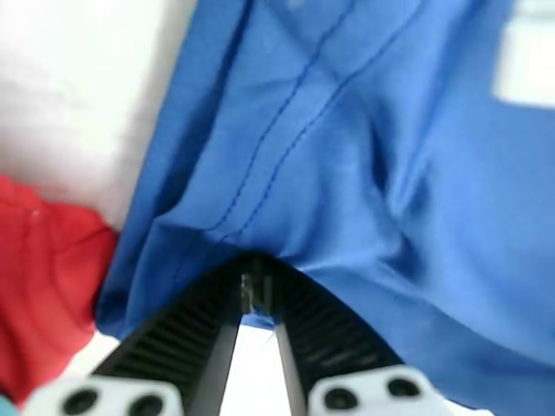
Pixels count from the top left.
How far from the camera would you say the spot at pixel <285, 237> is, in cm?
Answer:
12.1 cm
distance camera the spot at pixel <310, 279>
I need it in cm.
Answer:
10.9 cm
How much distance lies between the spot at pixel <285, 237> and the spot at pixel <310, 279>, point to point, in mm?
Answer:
17 mm
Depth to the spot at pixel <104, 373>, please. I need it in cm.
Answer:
8.0 cm
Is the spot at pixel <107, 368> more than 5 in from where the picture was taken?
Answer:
No
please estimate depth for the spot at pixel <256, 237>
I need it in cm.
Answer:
11.9 cm
